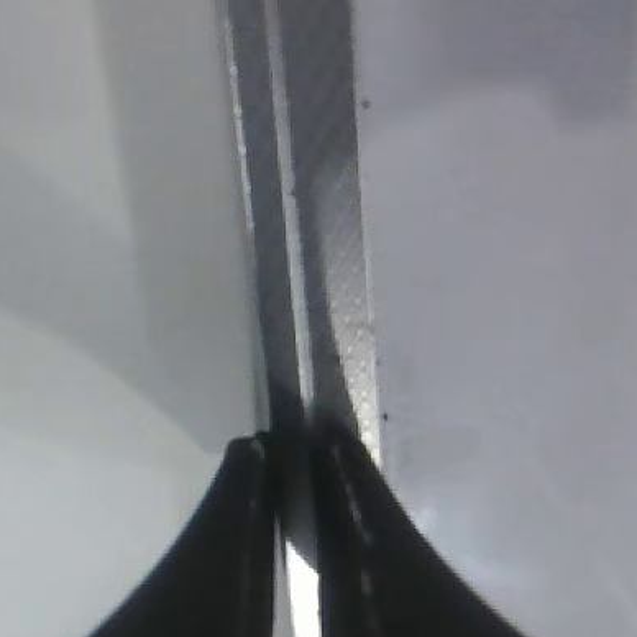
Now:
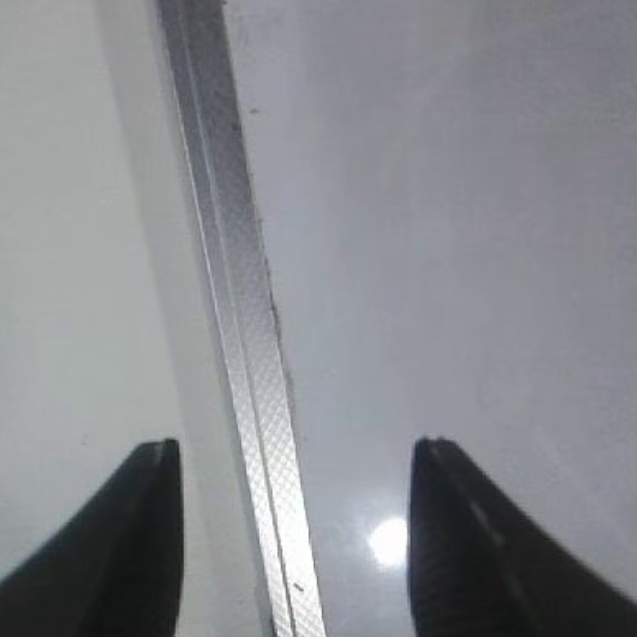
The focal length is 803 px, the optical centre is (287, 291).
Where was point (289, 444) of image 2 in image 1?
out of view
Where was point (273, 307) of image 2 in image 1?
out of view
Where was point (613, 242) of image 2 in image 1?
out of view
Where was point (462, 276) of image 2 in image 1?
out of view
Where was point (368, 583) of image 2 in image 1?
out of view
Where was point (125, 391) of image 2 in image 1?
out of view
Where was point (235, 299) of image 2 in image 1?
out of view
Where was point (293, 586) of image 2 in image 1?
out of view
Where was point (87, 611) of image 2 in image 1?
on the gripper
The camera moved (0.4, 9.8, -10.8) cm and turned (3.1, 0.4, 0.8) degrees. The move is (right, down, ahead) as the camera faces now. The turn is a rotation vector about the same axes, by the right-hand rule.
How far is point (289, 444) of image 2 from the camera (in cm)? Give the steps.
Match in image 1: out of view, so can't triangulate
Estimated depth ~ 27.4 cm
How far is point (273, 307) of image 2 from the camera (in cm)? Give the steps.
Match in image 1: out of view, so can't triangulate
Estimated depth ~ 26.2 cm
